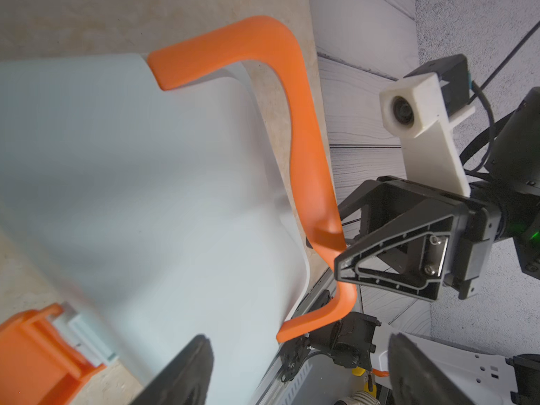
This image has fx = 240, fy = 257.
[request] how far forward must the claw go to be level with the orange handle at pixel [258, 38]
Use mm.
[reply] Roughly 68 mm
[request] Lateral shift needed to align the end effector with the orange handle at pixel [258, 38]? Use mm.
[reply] 15 mm to the left
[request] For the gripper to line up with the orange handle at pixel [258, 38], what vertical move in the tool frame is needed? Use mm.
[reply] 102 mm up
